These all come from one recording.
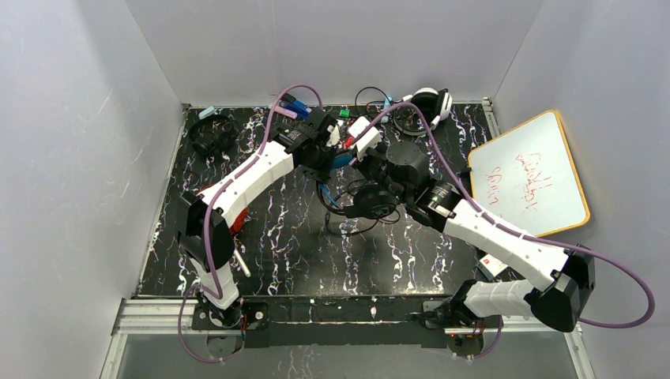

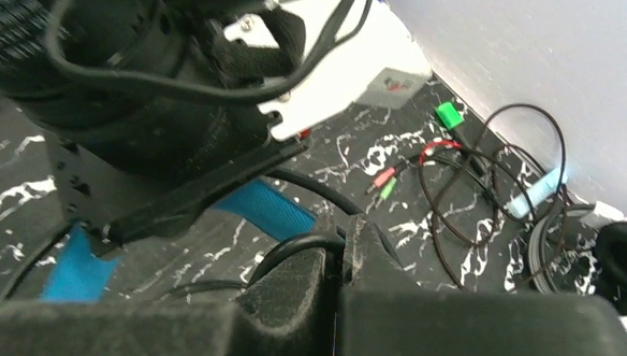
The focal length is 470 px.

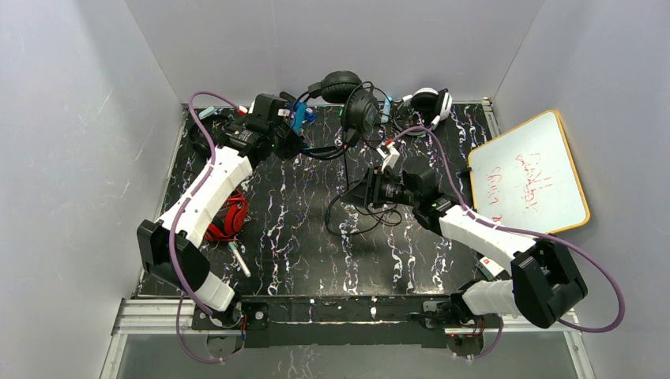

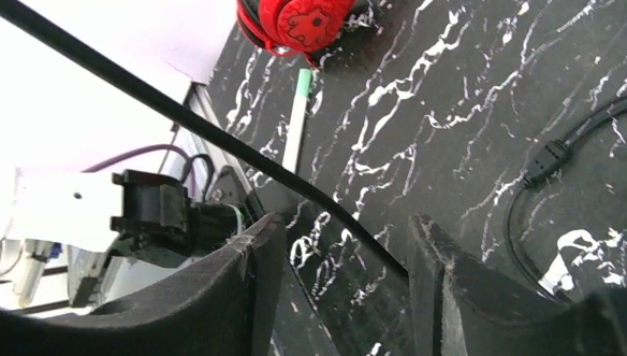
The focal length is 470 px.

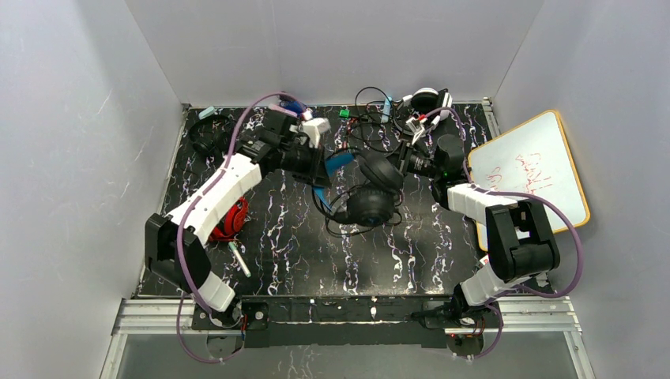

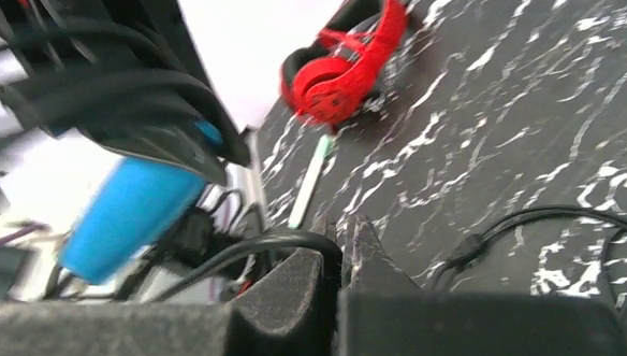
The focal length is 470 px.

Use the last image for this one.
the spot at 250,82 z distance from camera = 82 centimetres
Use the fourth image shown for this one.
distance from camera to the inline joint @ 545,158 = 27 centimetres
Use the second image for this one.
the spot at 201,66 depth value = 17 centimetres
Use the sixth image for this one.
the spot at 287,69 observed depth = 58 centimetres
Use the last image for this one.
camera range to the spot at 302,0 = 75 centimetres
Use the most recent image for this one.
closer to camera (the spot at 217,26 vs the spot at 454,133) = the spot at 454,133
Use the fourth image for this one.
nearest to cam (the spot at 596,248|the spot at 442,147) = the spot at 596,248
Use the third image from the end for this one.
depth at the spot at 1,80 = 66 centimetres
